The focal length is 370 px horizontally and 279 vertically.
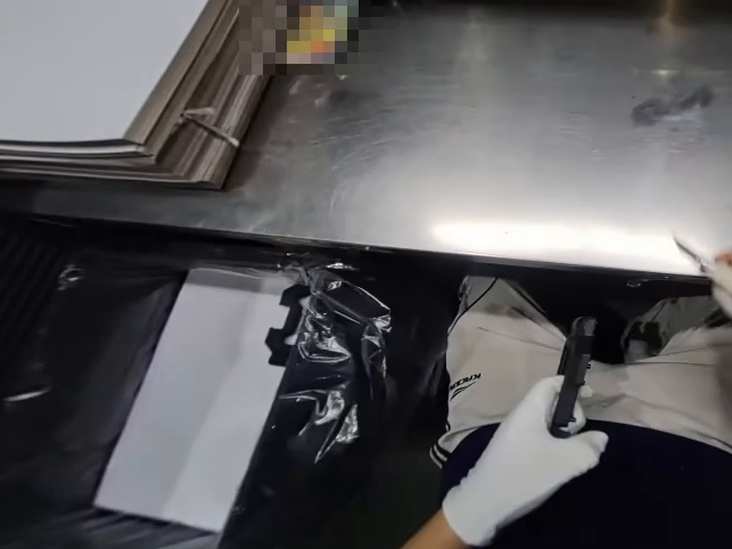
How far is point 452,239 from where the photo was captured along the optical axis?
35.6 cm

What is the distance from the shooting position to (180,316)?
866 mm

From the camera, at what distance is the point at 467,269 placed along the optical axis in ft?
2.13

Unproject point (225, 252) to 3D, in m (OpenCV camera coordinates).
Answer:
(-0.173, -0.043, 0.669)

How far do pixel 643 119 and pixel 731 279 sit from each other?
0.782 ft

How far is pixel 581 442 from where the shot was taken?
0.811 feet

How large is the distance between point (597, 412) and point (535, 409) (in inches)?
5.60

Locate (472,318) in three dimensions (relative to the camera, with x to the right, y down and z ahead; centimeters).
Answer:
(13.8, 8.7, 54.6)

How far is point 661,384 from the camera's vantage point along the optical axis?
342 mm

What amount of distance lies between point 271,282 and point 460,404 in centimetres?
43.3

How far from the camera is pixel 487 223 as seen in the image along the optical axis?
0.34 meters

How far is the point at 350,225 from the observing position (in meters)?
0.42

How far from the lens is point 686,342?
354 mm

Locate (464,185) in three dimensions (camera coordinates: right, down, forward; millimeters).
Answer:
(84, -114, 361)

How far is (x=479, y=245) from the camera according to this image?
1.119 feet
